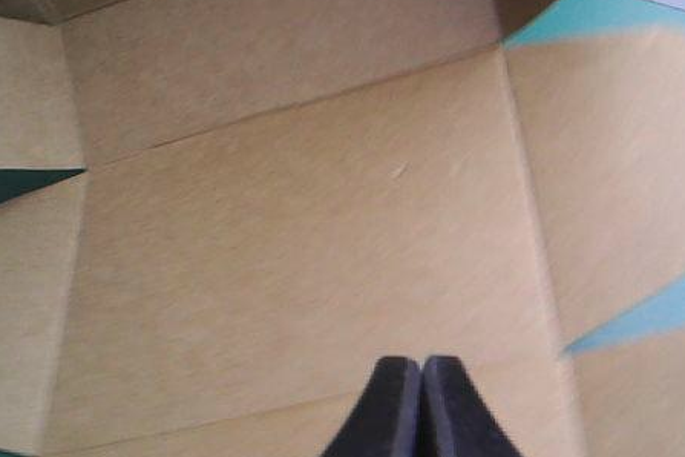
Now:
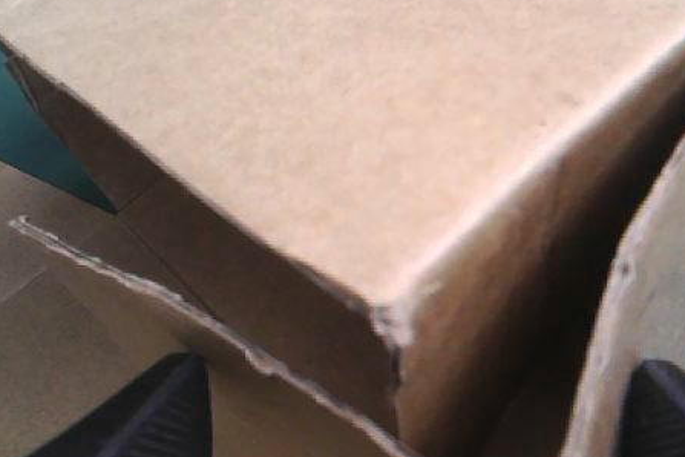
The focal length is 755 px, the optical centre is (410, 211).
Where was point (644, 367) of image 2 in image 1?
on the gripper
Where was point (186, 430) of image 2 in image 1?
on the gripper
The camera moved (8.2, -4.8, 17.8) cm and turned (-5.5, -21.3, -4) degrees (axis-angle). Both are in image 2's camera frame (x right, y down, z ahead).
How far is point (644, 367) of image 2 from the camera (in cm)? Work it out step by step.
In image 1: it moves with the camera, so can't triangulate
Depth by eye ≈ 11.6 cm
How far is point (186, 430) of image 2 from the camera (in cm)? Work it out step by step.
In image 1: it moves with the camera, so can't triangulate
Depth by eye ≈ 10.9 cm
